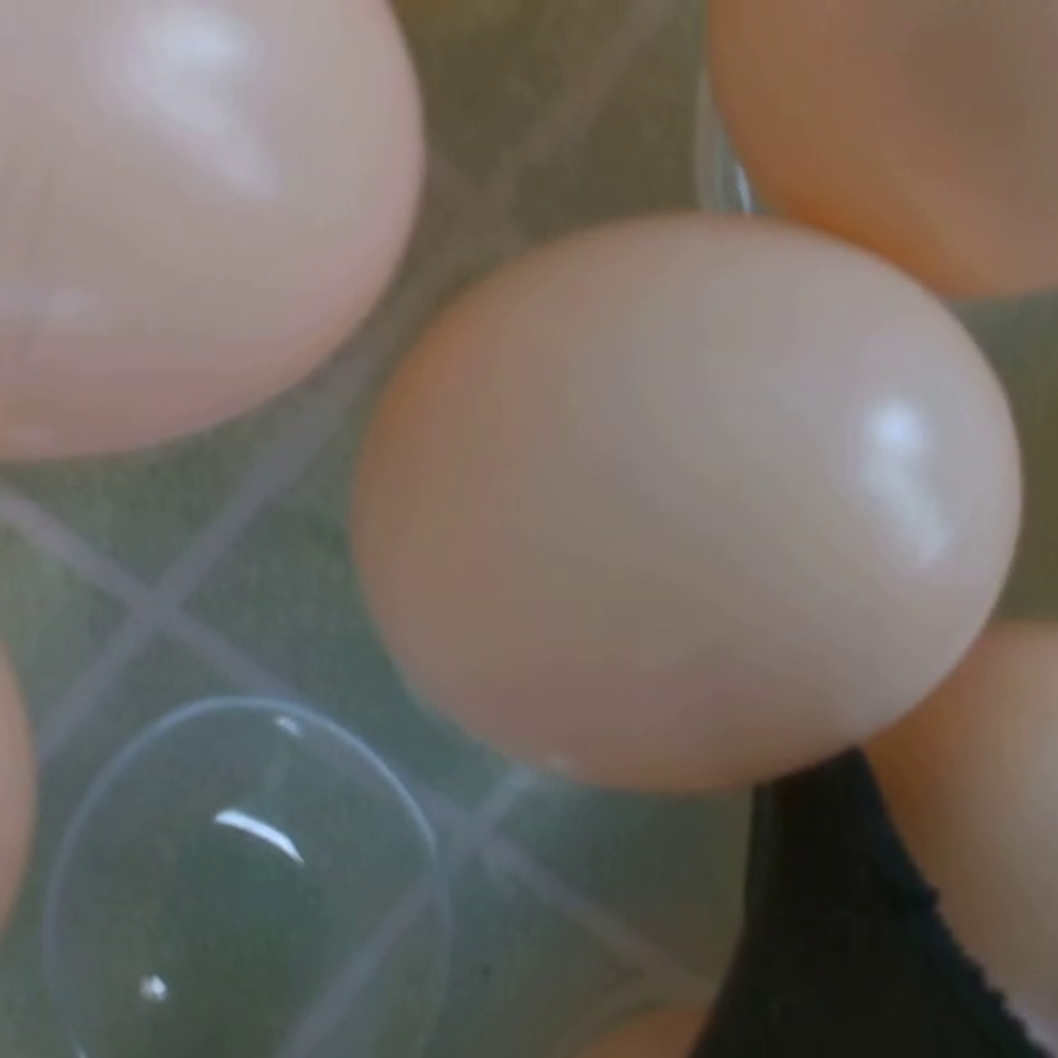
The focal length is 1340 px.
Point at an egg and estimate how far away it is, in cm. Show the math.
Pixel: (684, 523)
Edges: (685, 217), (685, 787)
Span in the image = 787 - 217 = 570 px
True span ~ 4.2 cm
Depth = focal length * true span / span in the image = 1340 * 4.2 / 570 = 9.9 cm
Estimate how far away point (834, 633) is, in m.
0.093
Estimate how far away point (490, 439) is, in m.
0.093
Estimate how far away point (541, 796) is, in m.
0.142
